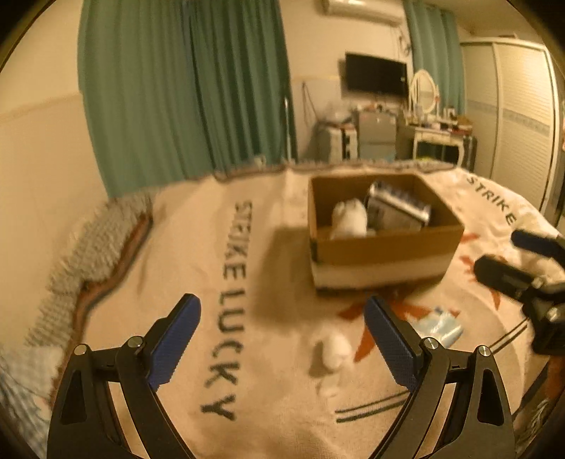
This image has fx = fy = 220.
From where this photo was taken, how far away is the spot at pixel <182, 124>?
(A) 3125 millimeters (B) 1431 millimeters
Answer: B
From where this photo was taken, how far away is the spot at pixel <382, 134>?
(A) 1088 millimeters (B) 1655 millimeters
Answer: B
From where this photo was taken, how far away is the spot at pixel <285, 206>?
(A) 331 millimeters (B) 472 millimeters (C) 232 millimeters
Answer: B
